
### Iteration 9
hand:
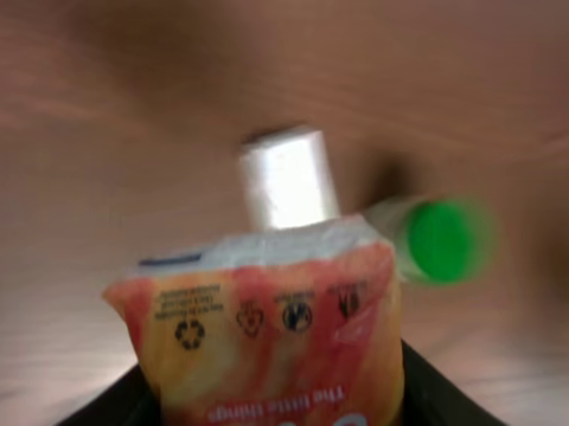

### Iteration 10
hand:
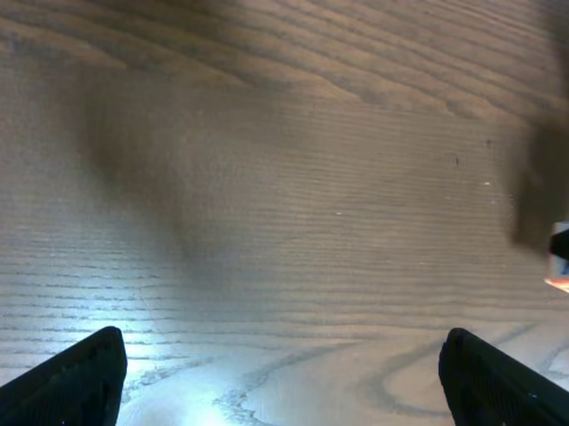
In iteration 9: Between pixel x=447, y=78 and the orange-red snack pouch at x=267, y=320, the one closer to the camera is the orange-red snack pouch at x=267, y=320.
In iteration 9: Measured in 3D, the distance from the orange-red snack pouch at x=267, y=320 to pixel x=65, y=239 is 258 mm.
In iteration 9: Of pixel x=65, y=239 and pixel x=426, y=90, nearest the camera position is pixel x=65, y=239.
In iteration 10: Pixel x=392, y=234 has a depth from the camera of 301 mm.
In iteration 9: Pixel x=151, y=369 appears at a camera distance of 68 mm.
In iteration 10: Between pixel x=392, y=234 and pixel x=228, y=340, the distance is 147 mm.
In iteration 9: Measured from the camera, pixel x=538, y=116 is 451 mm away.
